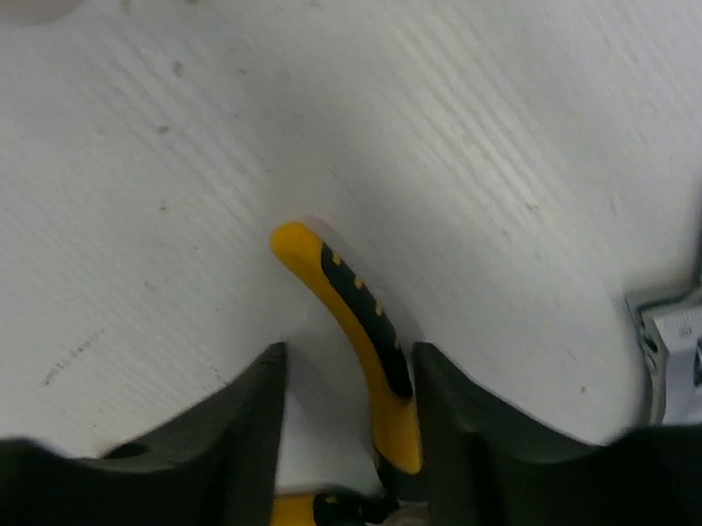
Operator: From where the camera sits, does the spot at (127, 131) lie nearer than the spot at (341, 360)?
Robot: Yes.
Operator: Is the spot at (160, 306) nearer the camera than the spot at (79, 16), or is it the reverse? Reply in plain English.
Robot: From the camera's viewpoint, the closer of the spot at (160, 306) and the spot at (79, 16) is the spot at (79, 16).
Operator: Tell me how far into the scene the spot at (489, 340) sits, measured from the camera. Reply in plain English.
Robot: The spot at (489, 340) has a depth from the camera of 15.2cm.
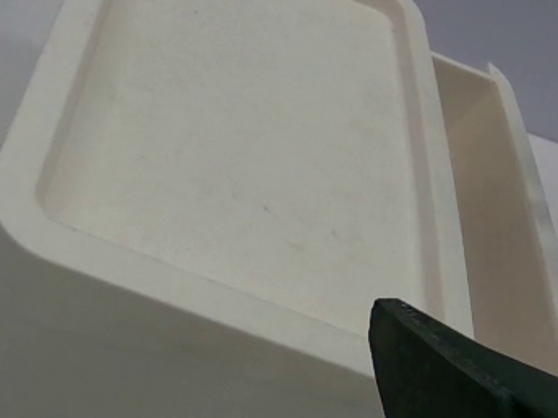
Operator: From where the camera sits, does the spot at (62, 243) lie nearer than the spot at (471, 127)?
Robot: Yes.
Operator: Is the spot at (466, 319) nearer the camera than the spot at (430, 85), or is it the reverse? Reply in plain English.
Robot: From the camera's viewpoint, the closer of the spot at (466, 319) and the spot at (430, 85) is the spot at (466, 319).
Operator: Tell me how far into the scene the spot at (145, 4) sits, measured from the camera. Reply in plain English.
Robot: The spot at (145, 4) has a depth from the camera of 30.6cm.
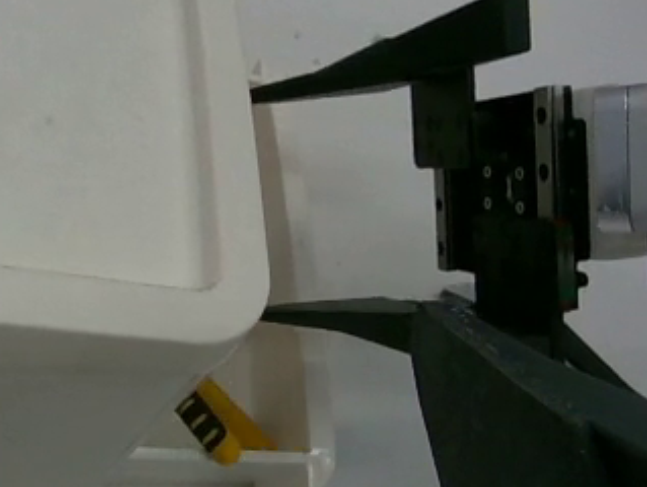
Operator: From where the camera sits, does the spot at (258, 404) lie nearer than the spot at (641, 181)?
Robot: No.
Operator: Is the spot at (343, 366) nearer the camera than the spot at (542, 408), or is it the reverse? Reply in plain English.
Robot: From the camera's viewpoint, the closer of the spot at (343, 366) and the spot at (542, 408) is the spot at (542, 408).
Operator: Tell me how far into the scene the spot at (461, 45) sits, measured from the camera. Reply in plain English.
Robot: The spot at (461, 45) has a depth from the camera of 28.7cm.
